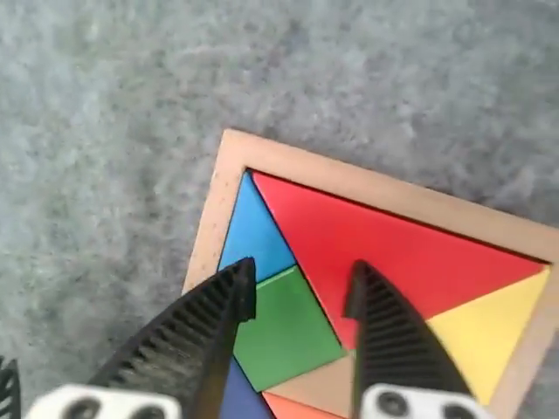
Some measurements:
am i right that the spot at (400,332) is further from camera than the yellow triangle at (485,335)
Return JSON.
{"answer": false}
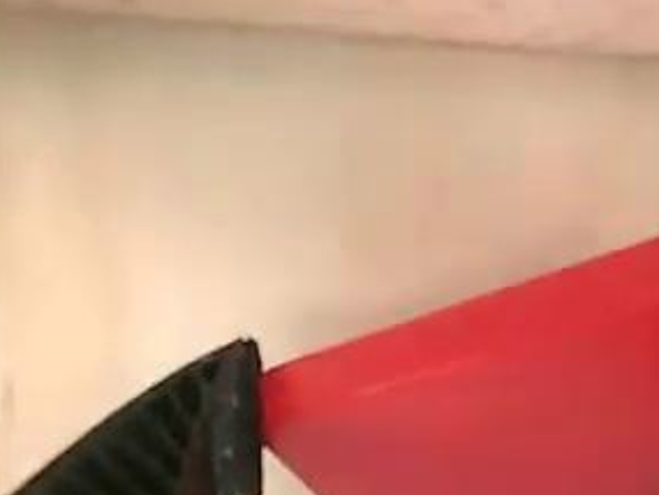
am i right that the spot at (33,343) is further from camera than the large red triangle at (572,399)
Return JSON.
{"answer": true}
